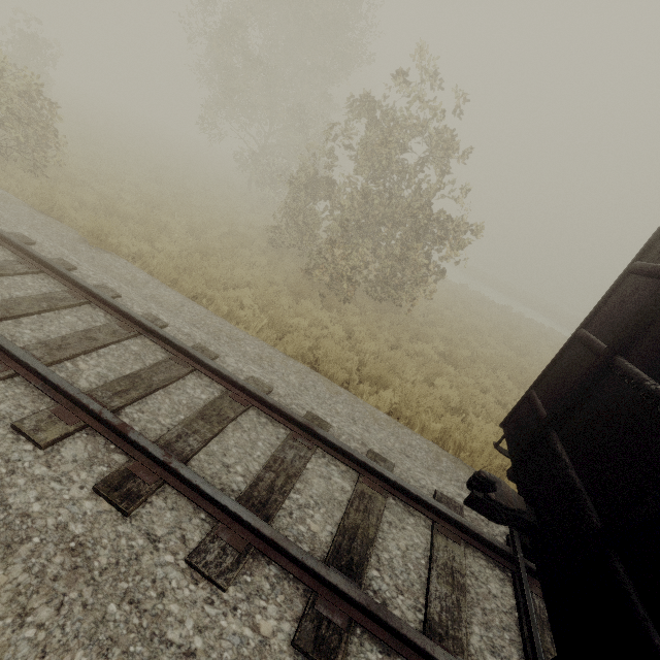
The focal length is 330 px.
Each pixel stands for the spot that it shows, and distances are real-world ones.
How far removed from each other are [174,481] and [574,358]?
175 inches

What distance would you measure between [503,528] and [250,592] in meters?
3.56

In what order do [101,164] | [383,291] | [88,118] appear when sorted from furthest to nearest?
[88,118] → [101,164] → [383,291]

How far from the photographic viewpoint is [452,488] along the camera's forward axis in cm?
486

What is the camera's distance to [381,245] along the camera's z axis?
39.2 feet

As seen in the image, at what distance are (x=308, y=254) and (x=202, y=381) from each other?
7.42 metres

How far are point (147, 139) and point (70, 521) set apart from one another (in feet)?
105

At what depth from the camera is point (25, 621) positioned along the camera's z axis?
2.19m

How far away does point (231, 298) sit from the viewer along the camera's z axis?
7.59 metres

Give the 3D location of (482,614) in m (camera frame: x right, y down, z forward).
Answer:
(1.53, 2.86, 3.32)

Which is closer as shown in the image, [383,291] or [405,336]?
[405,336]

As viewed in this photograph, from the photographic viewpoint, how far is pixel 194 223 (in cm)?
1191

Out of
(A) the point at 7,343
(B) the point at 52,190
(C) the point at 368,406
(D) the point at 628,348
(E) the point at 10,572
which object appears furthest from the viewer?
(B) the point at 52,190

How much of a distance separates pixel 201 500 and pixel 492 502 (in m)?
2.64

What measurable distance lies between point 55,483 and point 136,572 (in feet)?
3.49

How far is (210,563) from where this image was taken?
272cm

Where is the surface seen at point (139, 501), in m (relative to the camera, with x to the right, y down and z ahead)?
(-1.68, 1.51, 2.91)

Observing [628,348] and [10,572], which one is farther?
[628,348]

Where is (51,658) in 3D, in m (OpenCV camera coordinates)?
(-1.77, 2.09, 2.10)

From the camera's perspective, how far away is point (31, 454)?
2.95 metres

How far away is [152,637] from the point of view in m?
2.31

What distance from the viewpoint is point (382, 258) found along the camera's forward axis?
11.3 meters

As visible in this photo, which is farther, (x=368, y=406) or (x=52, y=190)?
(x=52, y=190)
